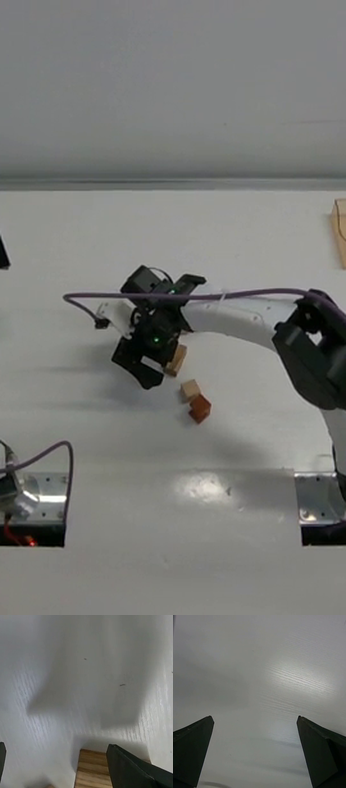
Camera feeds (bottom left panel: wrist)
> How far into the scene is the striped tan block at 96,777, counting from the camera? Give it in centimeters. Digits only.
15.1
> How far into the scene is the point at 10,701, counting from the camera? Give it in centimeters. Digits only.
16.4
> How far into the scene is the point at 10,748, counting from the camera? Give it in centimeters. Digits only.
18.0
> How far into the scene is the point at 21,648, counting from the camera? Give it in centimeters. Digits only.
14.9
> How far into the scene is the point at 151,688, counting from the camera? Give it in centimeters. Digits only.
15.5
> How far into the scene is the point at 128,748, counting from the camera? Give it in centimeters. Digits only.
17.3
